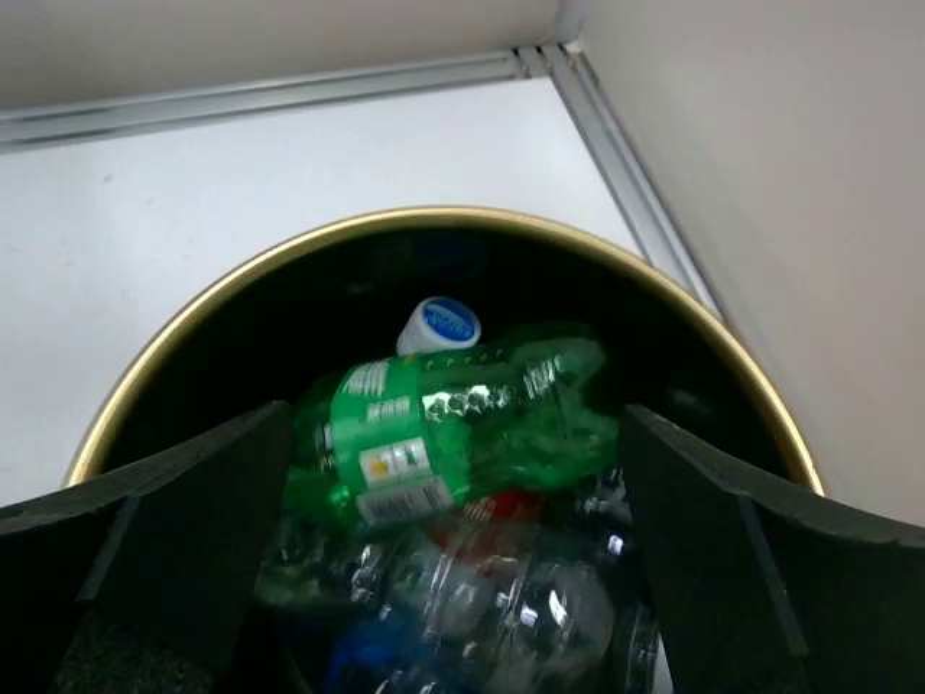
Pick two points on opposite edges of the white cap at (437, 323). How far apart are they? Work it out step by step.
Physical size: about 3.1 cm
Endpoints: (405, 327), (477, 319)
Apparent size = sqrt((477 - 405)^2 + (327 - 319)^2) = 72 px
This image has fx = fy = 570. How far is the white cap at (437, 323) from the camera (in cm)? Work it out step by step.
Distance = focal length * physical size / apparent size = 570 * 3.1 / 72 = 24.5 cm
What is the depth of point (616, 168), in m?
0.579
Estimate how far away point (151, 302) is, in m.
0.461
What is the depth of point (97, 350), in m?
0.439
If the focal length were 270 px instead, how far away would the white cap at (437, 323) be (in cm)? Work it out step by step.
Distance = focal length * physical size / apparent size = 270 * 3.1 / 72 = 11.6 cm
